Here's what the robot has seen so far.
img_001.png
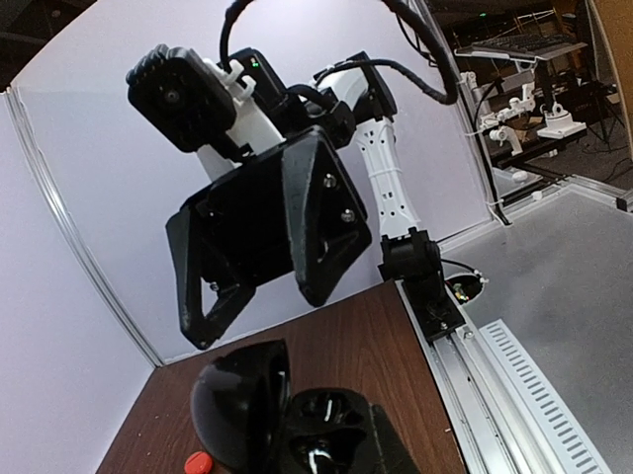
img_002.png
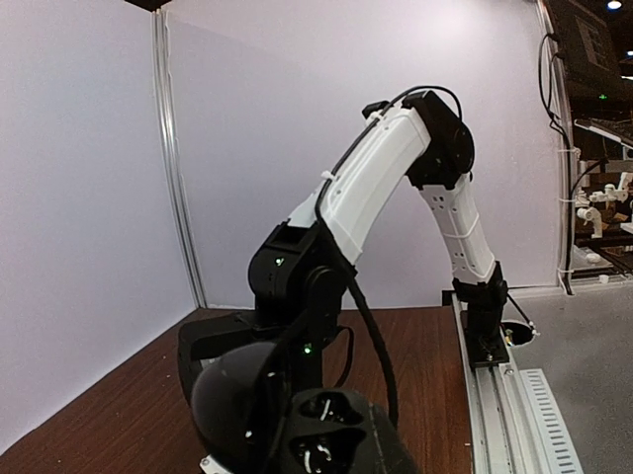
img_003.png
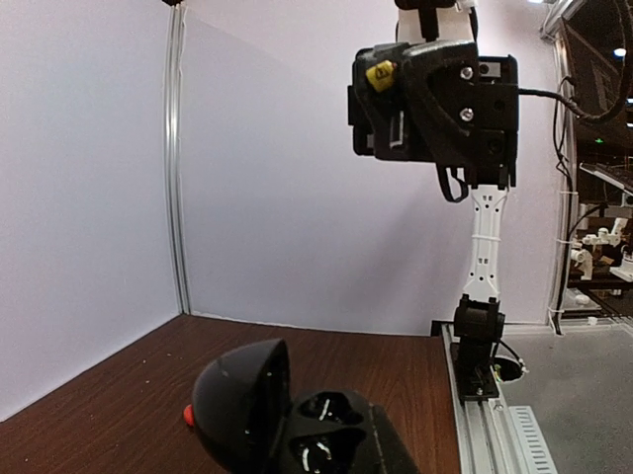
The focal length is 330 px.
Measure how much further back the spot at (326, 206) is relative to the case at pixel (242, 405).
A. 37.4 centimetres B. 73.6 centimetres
B. 73.6 centimetres
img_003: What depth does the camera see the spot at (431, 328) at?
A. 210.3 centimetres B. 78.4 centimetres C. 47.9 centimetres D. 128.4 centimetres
B. 78.4 centimetres
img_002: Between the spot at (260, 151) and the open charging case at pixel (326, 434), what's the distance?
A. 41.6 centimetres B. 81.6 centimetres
B. 81.6 centimetres
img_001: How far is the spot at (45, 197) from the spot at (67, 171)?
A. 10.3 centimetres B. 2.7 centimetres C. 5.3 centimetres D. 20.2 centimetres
A. 10.3 centimetres
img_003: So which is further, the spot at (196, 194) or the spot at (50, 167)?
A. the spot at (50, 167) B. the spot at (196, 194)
B. the spot at (196, 194)
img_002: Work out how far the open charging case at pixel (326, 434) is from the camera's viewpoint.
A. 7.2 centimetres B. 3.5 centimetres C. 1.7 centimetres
A. 7.2 centimetres
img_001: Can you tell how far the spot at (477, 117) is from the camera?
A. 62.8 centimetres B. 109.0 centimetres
A. 62.8 centimetres
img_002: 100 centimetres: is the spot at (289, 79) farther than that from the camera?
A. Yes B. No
B. No
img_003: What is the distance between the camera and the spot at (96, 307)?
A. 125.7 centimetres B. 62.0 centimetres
B. 62.0 centimetres
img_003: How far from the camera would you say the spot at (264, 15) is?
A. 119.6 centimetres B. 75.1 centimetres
B. 75.1 centimetres
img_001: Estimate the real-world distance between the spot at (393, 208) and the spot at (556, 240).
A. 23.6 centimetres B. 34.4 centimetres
B. 34.4 centimetres
